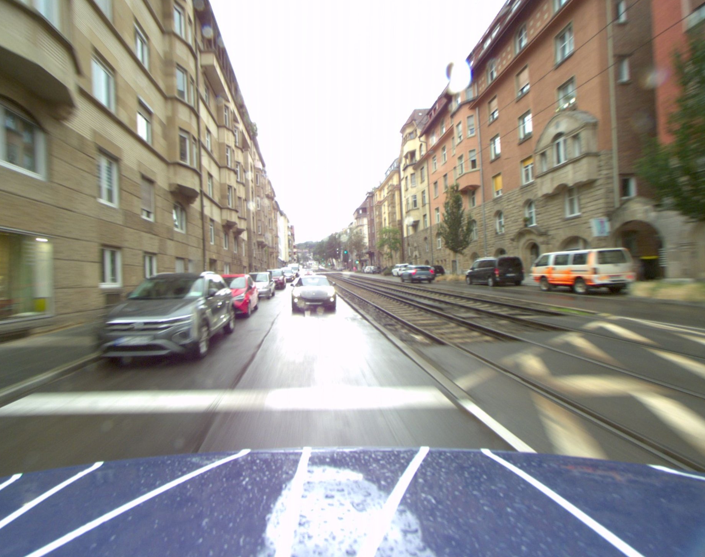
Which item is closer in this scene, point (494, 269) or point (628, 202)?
point (628, 202)

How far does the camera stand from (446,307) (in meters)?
13.0

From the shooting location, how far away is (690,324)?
909cm

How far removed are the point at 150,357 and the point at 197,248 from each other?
15939mm

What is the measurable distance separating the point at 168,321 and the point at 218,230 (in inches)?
819

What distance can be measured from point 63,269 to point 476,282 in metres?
25.3

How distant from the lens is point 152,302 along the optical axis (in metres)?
7.18

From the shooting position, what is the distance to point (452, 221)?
3072cm

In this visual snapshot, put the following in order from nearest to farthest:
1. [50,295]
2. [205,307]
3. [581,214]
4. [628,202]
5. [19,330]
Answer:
[205,307], [19,330], [50,295], [628,202], [581,214]

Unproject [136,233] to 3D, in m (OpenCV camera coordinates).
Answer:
(-8.35, -1.72, 12.38)

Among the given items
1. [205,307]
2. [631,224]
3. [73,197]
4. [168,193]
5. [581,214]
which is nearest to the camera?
[205,307]

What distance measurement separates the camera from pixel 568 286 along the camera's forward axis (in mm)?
18322

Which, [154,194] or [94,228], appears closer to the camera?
[94,228]

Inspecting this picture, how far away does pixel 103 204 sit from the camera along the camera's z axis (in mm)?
10555

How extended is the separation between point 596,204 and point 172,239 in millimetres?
23149

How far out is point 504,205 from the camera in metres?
30.6

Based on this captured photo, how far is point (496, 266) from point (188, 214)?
61.5 ft

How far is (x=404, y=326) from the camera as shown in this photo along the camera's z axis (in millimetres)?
9868

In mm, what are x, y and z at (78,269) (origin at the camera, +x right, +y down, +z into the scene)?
(-7842, -259, 8969)

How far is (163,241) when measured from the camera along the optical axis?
48.7 ft

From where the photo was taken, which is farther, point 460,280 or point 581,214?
point 460,280

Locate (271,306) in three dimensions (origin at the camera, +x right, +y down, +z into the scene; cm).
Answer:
(-372, 125, 1530)

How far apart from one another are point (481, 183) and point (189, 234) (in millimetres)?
26797
